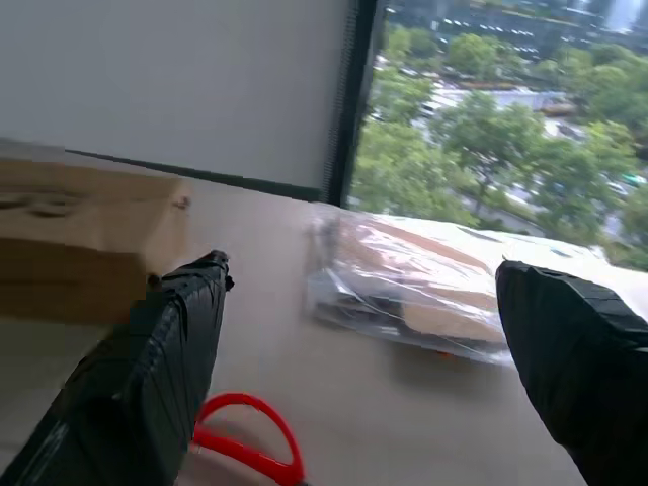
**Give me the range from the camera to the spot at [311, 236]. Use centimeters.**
45.9 centimeters

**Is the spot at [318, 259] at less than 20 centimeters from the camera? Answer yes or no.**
no

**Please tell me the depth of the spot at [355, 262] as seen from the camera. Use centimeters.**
40.5 centimeters

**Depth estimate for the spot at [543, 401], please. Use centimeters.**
7.8 centimeters

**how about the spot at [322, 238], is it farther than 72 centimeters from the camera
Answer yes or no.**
no

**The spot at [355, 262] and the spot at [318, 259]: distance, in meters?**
0.040 meters

